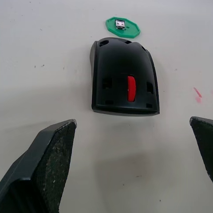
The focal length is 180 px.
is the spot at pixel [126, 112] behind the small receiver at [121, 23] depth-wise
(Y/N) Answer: N
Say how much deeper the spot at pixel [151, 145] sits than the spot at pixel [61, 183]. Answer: My estimate is 2.0in.
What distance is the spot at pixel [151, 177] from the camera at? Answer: I'd estimate 4.4in.
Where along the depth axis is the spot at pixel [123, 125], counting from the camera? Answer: 5.3in or so.
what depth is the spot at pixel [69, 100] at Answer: The spot at pixel [69, 100] sits about 5.4in away.
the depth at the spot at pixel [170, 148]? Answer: About 5.0in.
